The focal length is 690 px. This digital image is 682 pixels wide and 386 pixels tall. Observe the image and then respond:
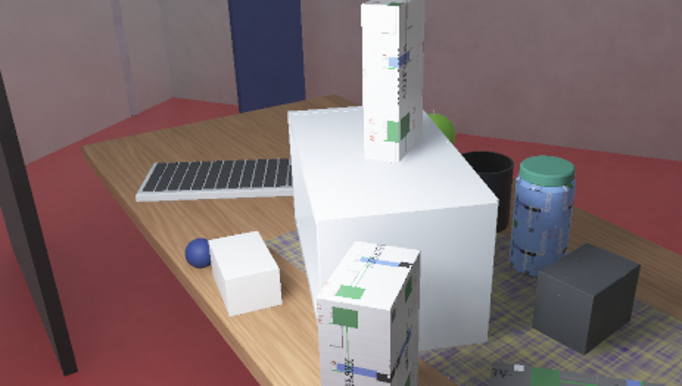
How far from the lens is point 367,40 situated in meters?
0.728

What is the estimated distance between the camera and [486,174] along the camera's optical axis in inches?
36.47

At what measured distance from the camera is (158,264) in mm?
2433

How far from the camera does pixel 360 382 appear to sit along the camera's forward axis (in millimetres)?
581

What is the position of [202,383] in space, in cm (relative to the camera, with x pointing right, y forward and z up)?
(-37.2, 185.4, -51.3)

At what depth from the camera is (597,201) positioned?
9.091 feet

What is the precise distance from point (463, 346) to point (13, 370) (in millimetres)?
1618

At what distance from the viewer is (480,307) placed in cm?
72.5

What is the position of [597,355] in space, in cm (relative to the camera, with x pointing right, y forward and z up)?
(27.2, 71.7, -17.3)

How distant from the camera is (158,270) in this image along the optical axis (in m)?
2.396

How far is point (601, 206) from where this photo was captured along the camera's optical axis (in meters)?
2.722

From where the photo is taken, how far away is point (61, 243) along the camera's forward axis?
102.10 inches

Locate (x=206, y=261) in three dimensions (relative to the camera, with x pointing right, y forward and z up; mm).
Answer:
(-172, 892, -89)
